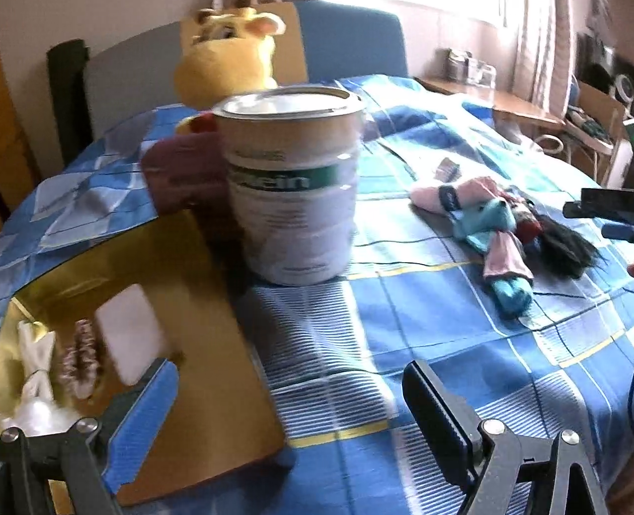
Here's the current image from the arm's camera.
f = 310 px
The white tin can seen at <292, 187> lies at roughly 225 millimeters from the camera.
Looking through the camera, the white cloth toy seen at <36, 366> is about 189 millimeters away.
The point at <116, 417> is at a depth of 63 millimeters.
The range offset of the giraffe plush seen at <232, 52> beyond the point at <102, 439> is 185 millimeters.
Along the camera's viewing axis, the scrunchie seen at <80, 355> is 215 millimeters out.
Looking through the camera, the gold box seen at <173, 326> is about 256 millimeters away.
